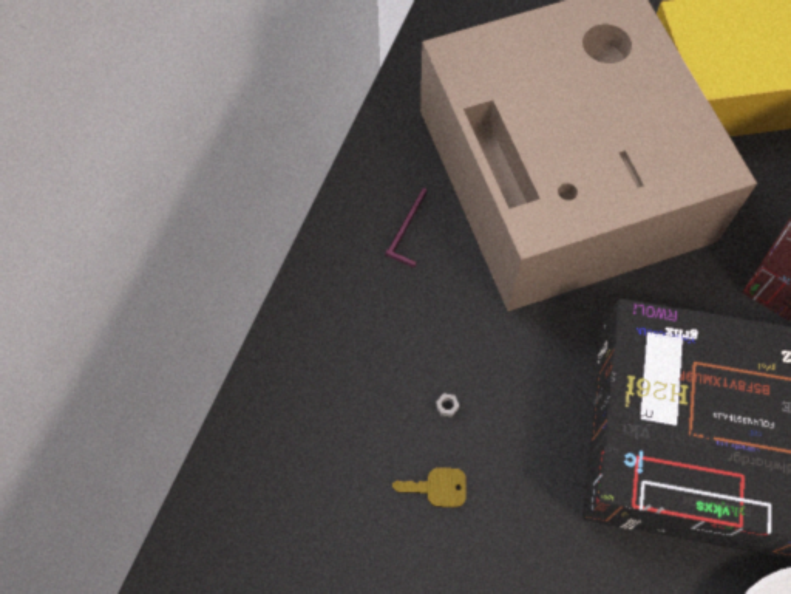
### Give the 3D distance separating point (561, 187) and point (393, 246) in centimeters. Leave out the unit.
12.9

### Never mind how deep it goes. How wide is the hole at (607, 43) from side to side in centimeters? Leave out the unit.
3.3

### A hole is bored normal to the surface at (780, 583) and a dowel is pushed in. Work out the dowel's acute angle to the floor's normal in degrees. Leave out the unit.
56

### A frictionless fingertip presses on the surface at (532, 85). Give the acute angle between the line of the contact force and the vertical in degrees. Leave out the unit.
0

